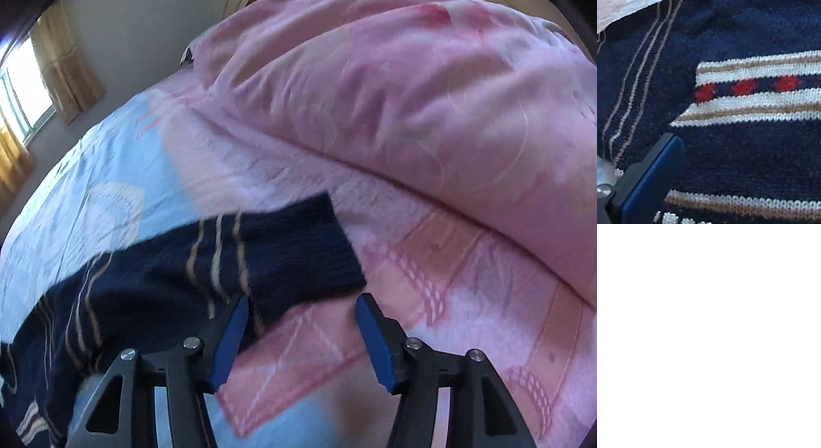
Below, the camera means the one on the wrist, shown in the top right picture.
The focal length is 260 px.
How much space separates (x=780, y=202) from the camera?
109 mm

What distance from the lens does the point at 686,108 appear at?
6.95 inches

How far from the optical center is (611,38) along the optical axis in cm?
32.2

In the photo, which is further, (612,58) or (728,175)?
(612,58)

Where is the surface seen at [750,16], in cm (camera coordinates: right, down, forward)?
(2.9, -7.0, 18.1)

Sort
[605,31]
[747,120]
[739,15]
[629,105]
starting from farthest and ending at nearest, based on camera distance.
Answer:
1. [605,31]
2. [629,105]
3. [739,15]
4. [747,120]

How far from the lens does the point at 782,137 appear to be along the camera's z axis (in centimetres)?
12.6

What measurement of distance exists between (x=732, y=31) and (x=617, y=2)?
29.9cm

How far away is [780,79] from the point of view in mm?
144

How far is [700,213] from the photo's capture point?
129 mm

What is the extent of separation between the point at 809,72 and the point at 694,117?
7.6cm

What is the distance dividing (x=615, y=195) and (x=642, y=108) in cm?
12.5

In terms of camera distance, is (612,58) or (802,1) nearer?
(802,1)

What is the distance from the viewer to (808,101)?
0.128m

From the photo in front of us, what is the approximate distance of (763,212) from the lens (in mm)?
111

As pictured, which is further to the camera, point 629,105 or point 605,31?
point 605,31

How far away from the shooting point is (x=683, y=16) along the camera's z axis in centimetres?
23.7

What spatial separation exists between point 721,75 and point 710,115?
0.028 metres

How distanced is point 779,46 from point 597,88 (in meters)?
0.209

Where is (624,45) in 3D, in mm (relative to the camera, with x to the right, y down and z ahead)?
(-101, -70, 286)

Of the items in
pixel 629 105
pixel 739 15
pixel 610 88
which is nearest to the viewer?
pixel 739 15

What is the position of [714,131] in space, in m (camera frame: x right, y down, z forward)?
(0.003, 0.011, 0.152)
